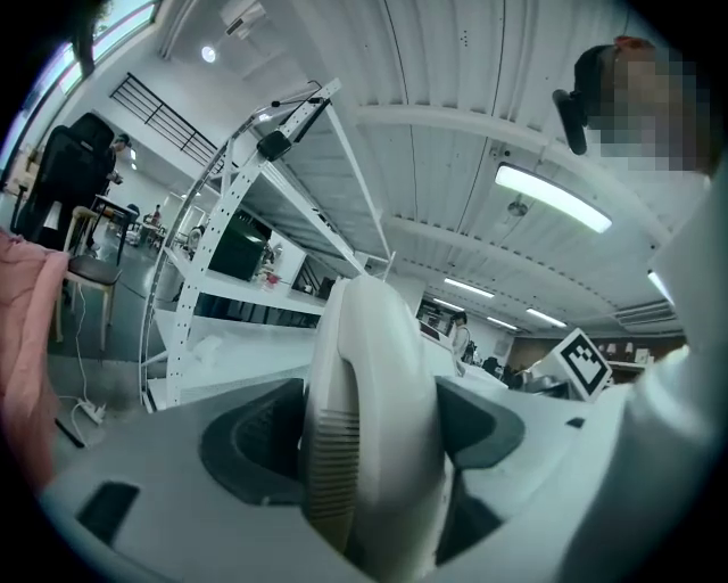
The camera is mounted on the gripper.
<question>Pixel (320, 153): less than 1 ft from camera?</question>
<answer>No</answer>
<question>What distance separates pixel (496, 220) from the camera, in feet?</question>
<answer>6.2 ft</answer>
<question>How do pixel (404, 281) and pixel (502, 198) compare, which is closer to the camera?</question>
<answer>Pixel (502, 198)</answer>
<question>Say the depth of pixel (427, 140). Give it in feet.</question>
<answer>4.4 ft</answer>
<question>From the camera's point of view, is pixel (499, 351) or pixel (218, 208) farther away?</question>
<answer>Pixel (499, 351)</answer>
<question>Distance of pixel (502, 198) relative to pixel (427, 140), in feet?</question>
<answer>3.6 ft</answer>
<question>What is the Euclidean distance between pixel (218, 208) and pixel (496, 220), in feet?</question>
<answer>9.1 ft</answer>
